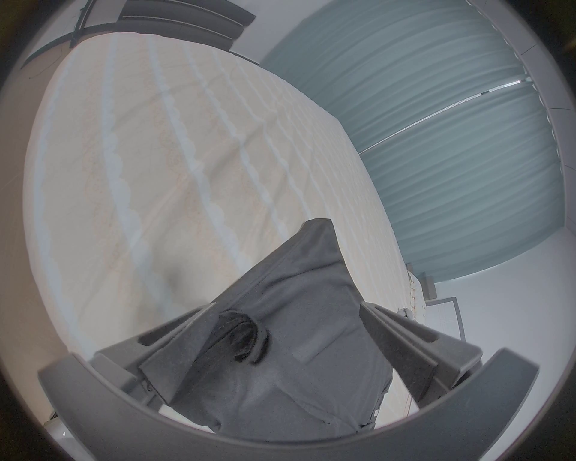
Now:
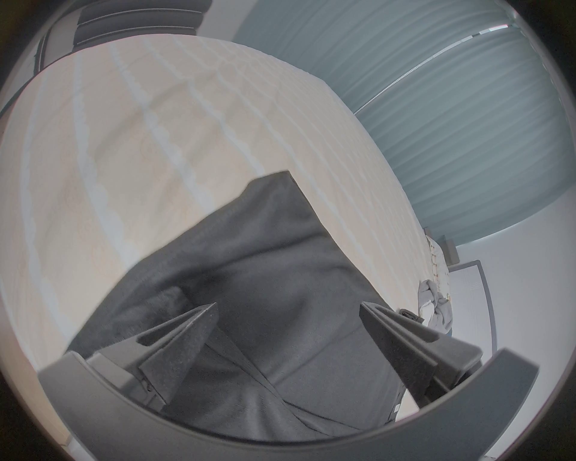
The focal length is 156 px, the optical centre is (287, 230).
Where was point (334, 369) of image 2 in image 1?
[342, 354]
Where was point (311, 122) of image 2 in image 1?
[333, 170]
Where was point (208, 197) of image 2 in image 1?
[286, 230]
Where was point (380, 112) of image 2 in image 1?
[382, 155]
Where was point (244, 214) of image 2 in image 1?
[307, 244]
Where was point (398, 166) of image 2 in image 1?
[390, 206]
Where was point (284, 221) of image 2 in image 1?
[325, 251]
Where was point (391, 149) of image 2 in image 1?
[386, 189]
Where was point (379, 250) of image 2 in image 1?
[370, 277]
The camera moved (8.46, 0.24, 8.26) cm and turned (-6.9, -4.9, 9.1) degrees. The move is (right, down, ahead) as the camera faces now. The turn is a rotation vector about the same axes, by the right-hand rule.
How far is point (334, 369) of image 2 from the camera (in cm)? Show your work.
In image 1: (342, 354)
Lens distortion: too large to triangulate
Estimated depth: about 13.6 cm
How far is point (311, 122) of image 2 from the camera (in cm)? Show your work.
In image 1: (333, 170)
Lens distortion: too large to triangulate
Estimated depth: about 32.3 cm
